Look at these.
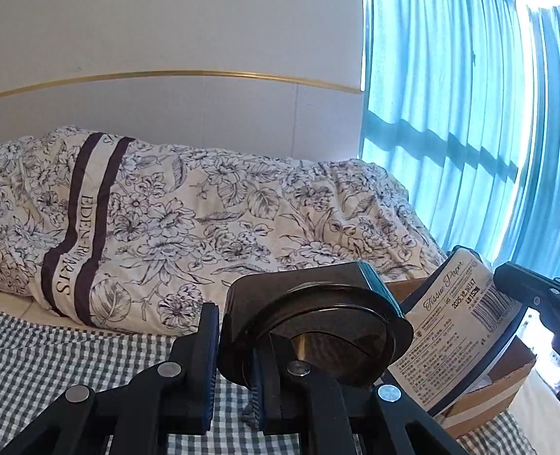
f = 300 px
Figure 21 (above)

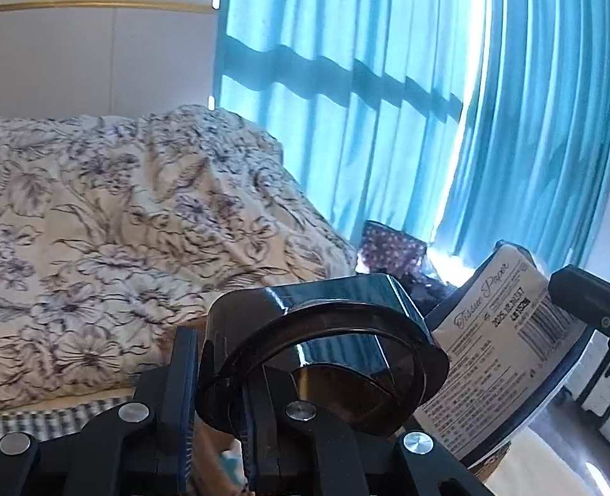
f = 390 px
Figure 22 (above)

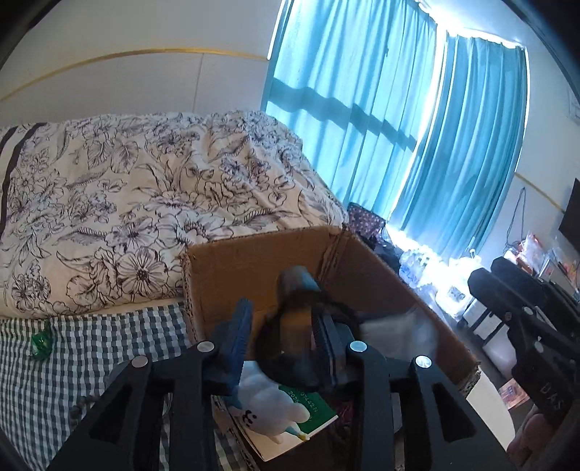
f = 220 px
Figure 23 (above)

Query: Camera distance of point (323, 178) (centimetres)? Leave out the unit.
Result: 147.2
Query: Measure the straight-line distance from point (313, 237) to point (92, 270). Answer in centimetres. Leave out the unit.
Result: 34.9
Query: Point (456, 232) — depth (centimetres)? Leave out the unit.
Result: 152.2
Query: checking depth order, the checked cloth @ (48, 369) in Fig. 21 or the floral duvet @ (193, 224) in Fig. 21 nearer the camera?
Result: checked cloth
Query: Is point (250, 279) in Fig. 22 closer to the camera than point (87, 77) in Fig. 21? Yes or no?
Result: Yes
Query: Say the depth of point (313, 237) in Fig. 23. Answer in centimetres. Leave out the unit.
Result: 29.9
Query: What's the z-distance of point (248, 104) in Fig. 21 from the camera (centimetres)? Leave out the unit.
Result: 121.0
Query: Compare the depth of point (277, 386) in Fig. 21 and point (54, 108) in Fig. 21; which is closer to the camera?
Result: point (277, 386) in Fig. 21
